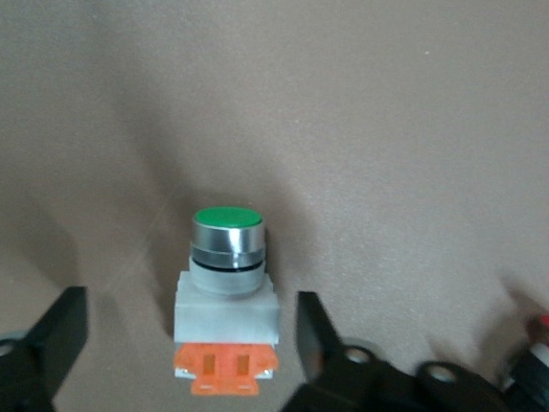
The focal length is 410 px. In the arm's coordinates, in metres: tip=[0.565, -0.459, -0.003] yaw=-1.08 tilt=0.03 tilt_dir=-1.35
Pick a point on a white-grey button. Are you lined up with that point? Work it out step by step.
White-grey button: pixel (227, 291)
Where the gripper would land: (192, 318)
Offset right in the picture ≈ 0.013 m
Offset up in the picture ≈ 0.025 m
Picture right, in the arm's axes = (cos(yaw), sin(yaw)) = (cos(-1.08), sin(-1.08)) = (0.471, -0.882)
Picture up, in the arm's axes = (-sin(yaw), cos(yaw)) = (0.882, 0.471)
Move = offset right × picture right + offset up × picture up = 0.013 × (0.471, -0.882) + 0.025 × (0.882, 0.471) = (0.028, 0.000) m
Target = tip + move = (0.565, -0.459) + (0.028, 0.000) = (0.593, -0.459) m
Distance to move = √(0.028² + 0.000²) = 0.028 m
Lined up (within 0.02 m)? 0.028 ≥ 0.02, so no
